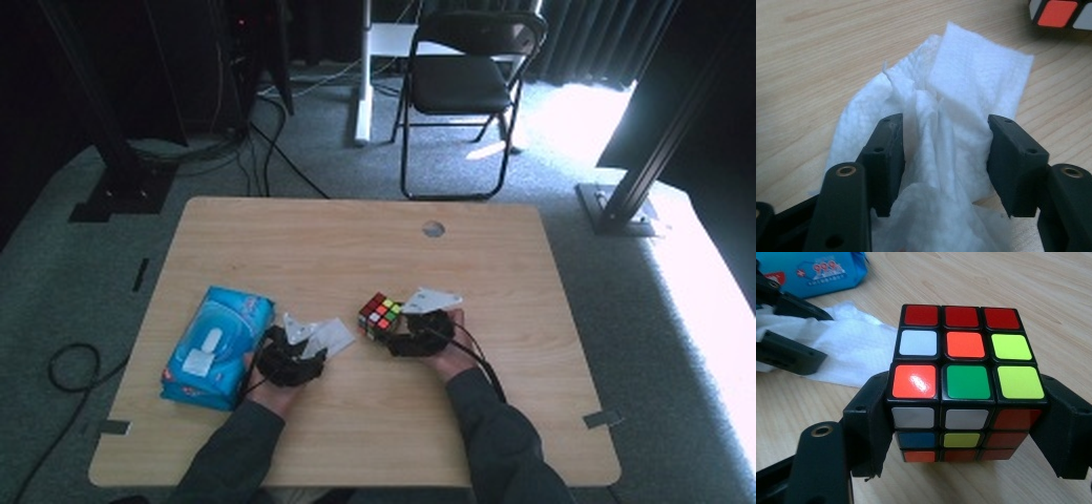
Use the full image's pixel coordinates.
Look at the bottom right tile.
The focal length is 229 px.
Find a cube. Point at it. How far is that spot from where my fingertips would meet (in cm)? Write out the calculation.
Where the fingertips would meet: pixel (955, 391), depth ≈ 11.2 cm
Cube: pixel (962, 373), depth ≈ 7.3 cm
Forward = object depth − fingertip depth = 7.3 − 11.2 = -3.9 cm
Right of the fingertips ≈ -0.1 cm
Down from the fingertips ≈ -0.8 cm
Distance = √(forward² + right² + down²) = √((-3.9)² + (-0.1)² + (-0.8)²) = 4.0 cm
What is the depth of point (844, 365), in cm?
16.5
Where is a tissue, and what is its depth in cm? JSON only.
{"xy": [846, 344], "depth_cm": 16.4}
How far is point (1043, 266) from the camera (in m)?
0.288
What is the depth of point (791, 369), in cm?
16.0
